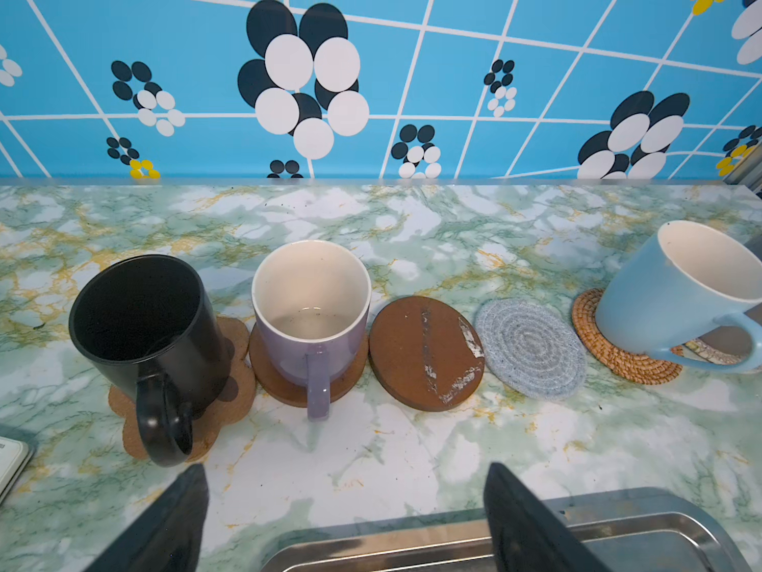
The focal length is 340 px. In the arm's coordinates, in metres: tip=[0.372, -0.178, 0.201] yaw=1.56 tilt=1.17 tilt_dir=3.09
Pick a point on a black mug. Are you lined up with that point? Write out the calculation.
Black mug: at (144, 328)
Going straight down, the gripper lands at: (320, 548)
Gap right in the picture ≈ -0.148 m
Gap up in the picture ≈ 0.134 m
Picture right, in the arm's axes = (cos(yaw), sin(yaw)) = (cos(1.56), sin(1.56)) = (0.011, 1.000)
Picture up, in the arm's axes = (-sin(yaw), cos(yaw)) = (-1.000, 0.011)
Move = gap right * picture right + gap up * picture up = -0.148 * (0.011, 1.000) + 0.134 * (-1.000, 0.011) = (-0.136, -0.147) m
New position = tip + move = (0.372, -0.178) + (-0.136, -0.147) = (0.236, -0.325) m
Length of the move = sqrt((-0.136)^2 + (-0.147)^2) = 0.200 m
Lined up (within 0.02 m)? 0.200 >= 0.02, so no
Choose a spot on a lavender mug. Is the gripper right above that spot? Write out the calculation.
Lavender mug: at (310, 286)
Going straight down, the gripper lands at: (320, 548)
Gap right in the picture ≈ -0.015 m
Gap up in the picture ≈ 0.175 m
Picture right, in the arm's axes = (cos(yaw), sin(yaw)) = (cos(1.56), sin(1.56)) = (0.011, 1.000)
Picture up, in the arm's axes = (-sin(yaw), cos(yaw)) = (-1.000, 0.011)
Move = gap right * picture right + gap up * picture up = -0.015 * (0.011, 1.000) + 0.175 * (-1.000, 0.011) = (-0.175, -0.013) m
New position = tip + move = (0.372, -0.178) + (-0.175, -0.013) = (0.197, -0.191) m
Length of the move = sqrt((-0.175)^2 + (-0.013)^2) = 0.175 m
Lined up (within 0.02 m)? 0.175 >= 0.02, so no
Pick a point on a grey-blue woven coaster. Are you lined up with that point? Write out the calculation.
Grey-blue woven coaster: at (532, 347)
Going straight down, the gripper lands at: (320, 548)
Gap right in the picture ≈ 0.202 m
Gap up in the picture ≈ 0.149 m
Picture right, in the arm's axes = (cos(yaw), sin(yaw)) = (cos(1.56), sin(1.56)) = (0.011, 1.000)
Picture up, in the arm's axes = (-sin(yaw), cos(yaw)) = (-1.000, 0.011)
Move = gap right * picture right + gap up * picture up = 0.202 * (0.011, 1.000) + 0.149 * (-1.000, 0.011) = (-0.147, 0.204) m
New position = tip + move = (0.372, -0.178) + (-0.147, 0.204) = (0.225, 0.026) m
Length of the move = sqrt((-0.147)^2 + 0.204^2) = 0.251 m
Lined up (within 0.02 m)? 0.251 >= 0.02, so no
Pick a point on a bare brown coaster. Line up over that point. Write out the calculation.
Bare brown coaster: at (426, 347)
Going straight down, the gripper lands at: (320, 548)
Gap right in the picture ≈ 0.095 m
Gap up in the picture ≈ 0.144 m
Picture right, in the arm's axes = (cos(yaw), sin(yaw)) = (cos(1.56), sin(1.56)) = (0.011, 1.000)
Picture up, in the arm's axes = (-sin(yaw), cos(yaw)) = (-1.000, 0.011)
Move = gap right * picture right + gap up * picture up = 0.095 * (0.011, 1.000) + 0.144 * (-1.000, 0.011) = (-0.143, 0.097) m
New position = tip + move = (0.372, -0.178) + (-0.143, 0.097) = (0.229, -0.081) m
Length of the move = sqrt((-0.143)^2 + 0.097^2) = 0.173 m
Already lined up (within 0.02 m)? 0.173 >= 0.02, so no
